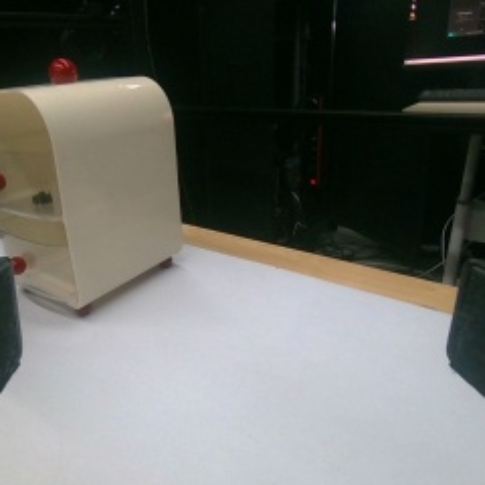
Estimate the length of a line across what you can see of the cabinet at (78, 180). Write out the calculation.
Physical span ≈ 19.8 cm
Endpoints: (69, 84), (91, 301)
Span in pixels = √((91 − 69)² + (301 − 84)²) = 218 px
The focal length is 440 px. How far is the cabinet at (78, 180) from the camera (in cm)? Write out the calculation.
Distance = focal length × physical span / span in pixels = 440 × 19.8 / 218 = 40.0 cm
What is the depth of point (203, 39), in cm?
148.0
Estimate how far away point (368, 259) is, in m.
2.018
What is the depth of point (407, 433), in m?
0.272
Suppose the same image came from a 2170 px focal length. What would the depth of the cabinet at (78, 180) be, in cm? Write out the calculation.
Distance = focal length × physical span / span in pixels = 2170 × 19.8 / 218 = 197.1 cm
